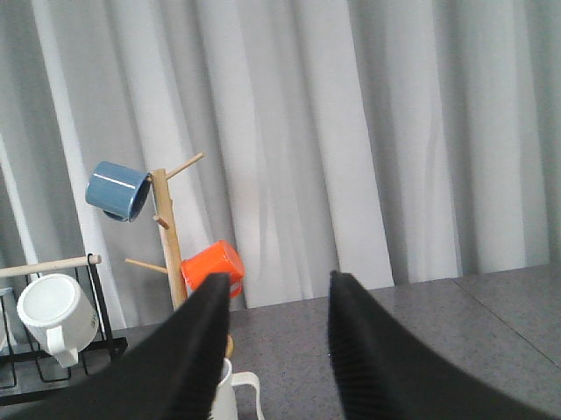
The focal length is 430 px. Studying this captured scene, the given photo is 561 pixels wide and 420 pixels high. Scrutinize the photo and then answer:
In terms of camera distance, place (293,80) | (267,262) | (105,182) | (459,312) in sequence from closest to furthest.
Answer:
(105,182), (459,312), (293,80), (267,262)

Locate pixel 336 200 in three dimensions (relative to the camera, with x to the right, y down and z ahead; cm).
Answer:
(10.3, 0.2, 75.7)

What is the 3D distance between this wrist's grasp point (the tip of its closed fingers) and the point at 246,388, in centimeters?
49.1

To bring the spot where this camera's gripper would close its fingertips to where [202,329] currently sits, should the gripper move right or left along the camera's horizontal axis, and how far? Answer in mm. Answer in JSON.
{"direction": "left", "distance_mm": 18}

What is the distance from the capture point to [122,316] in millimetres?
791

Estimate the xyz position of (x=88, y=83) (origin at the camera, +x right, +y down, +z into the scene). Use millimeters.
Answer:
(-315, -194, 727)

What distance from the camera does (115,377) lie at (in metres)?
0.070

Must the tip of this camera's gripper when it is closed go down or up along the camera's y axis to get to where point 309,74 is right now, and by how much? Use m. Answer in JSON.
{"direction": "up", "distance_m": 0.238}

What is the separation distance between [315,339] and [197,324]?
23.80 inches

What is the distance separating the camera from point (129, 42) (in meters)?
0.698

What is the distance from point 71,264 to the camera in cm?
63.7

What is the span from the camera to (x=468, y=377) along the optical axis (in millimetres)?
64

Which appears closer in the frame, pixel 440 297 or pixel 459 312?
pixel 459 312

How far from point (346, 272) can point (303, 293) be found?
8.9 cm

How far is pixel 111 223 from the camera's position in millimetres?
765

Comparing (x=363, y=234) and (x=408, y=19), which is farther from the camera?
(x=363, y=234)

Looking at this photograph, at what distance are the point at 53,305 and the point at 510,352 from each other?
592mm

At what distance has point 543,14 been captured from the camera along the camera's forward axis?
71.4 centimetres

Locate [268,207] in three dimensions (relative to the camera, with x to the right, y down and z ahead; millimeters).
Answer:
(-16, 14, 765)

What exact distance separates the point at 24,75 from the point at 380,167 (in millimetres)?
621

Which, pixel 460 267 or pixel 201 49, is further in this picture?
pixel 460 267

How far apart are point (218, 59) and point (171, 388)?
2.285 ft

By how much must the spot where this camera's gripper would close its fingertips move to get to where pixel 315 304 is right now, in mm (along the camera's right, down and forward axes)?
(63, 155, 649)

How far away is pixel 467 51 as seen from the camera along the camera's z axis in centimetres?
71.9

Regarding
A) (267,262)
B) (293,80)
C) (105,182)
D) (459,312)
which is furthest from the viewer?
(267,262)

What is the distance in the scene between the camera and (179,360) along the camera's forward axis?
7.4 cm

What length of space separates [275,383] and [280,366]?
3.8 cm
